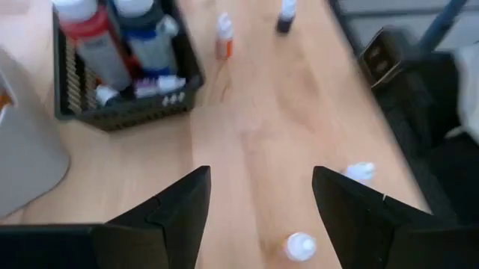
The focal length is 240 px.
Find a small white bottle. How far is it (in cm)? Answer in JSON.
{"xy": [300, 245], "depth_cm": 15.8}
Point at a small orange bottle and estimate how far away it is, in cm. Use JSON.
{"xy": [225, 25], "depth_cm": 24.5}
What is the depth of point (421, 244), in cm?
5.1
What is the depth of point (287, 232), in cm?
19.9
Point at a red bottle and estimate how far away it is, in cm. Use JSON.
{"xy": [85, 26], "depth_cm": 17.9}
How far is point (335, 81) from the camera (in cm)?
27.7
